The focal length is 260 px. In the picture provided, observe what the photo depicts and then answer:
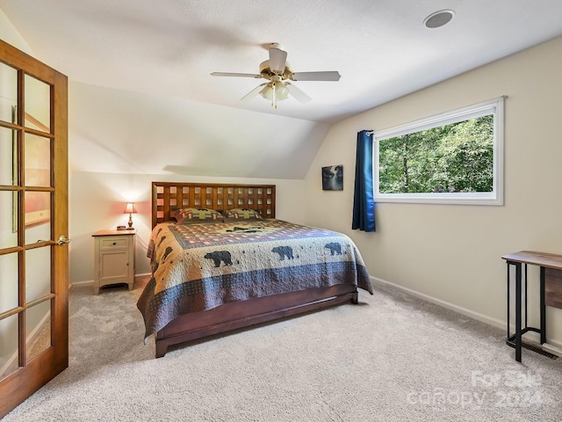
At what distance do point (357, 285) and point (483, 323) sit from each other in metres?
1.20

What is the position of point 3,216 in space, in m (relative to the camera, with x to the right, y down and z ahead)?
(-1.68, 0.03, 1.59)

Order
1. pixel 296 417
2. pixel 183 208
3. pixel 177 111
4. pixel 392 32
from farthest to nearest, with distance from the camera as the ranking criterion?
1. pixel 183 208
2. pixel 177 111
3. pixel 392 32
4. pixel 296 417

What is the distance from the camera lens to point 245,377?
1.76m

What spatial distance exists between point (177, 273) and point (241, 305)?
0.64 meters

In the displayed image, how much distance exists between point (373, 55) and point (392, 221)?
6.62ft

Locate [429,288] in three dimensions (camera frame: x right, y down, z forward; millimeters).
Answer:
(1731, 904, 3051)

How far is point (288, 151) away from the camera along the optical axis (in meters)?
4.65

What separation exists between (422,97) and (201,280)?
10.3ft

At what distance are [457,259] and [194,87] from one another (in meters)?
3.46

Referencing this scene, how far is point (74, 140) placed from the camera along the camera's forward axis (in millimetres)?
3426

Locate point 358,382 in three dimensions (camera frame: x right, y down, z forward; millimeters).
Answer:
(507, 1119, 1710)

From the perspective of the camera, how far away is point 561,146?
2.08 m

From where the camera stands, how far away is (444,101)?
9.37ft

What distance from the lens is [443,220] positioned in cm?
290

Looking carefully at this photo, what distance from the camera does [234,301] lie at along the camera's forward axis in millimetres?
2260

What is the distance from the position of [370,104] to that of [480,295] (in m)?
2.59

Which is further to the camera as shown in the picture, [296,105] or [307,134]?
[307,134]

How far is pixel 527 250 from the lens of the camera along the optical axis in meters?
2.28

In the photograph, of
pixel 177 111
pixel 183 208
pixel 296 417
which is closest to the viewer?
pixel 296 417

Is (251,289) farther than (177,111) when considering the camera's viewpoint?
No

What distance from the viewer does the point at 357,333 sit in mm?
2324

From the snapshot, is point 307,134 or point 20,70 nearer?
point 20,70
